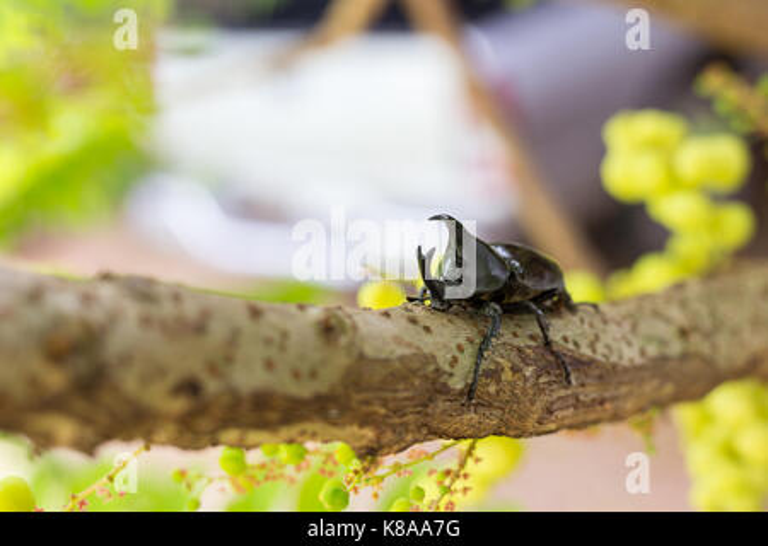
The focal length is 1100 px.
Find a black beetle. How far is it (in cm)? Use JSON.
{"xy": [494, 285], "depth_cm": 28.2}
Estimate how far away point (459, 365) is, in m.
0.26
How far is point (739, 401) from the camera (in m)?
0.40
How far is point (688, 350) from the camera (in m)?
0.33
